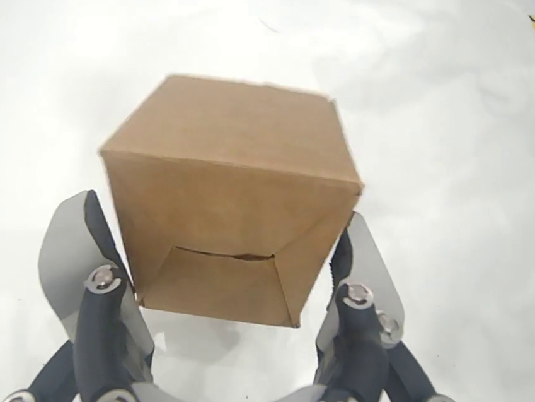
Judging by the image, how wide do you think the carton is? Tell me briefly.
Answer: Best guess: 7.1 cm.
